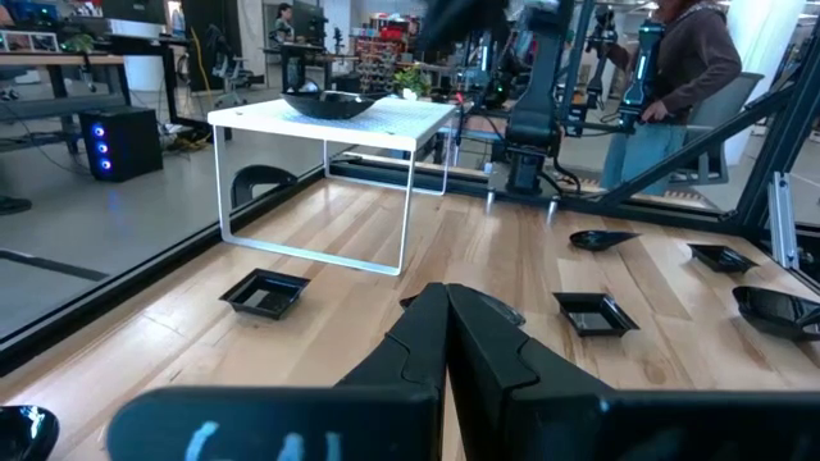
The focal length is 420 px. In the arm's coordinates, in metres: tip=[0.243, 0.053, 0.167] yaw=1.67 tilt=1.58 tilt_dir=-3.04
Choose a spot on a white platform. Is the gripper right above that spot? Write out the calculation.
White platform: pixel (372, 126)
Spot straight below the gripper: below the image
Offset right in the image: about -0.058 m
Offset up in the image: about 0.373 m
Image right, in the arm's axes = (cos(yaw), sin(yaw)) = (cos(1.67), sin(1.67)) = (-0.099, 0.995)
Image up, in the arm's axes = (-sin(yaw), cos(yaw)) = (-0.995, -0.099)
Move = offset right * image right + offset up * image up = -0.058 * (-0.099, 0.995) + 0.373 * (-0.995, -0.099) = (-0.365, -0.095) m
New position = tip + move = (0.243, 0.053) + (-0.365, -0.095) = (-0.122, -0.042) m
Length of the move = sqrt((-0.365)^2 + (-0.095)^2) = 0.377 m
Lined up (within 0.02 m)? 0.377 >= 0.02, so no
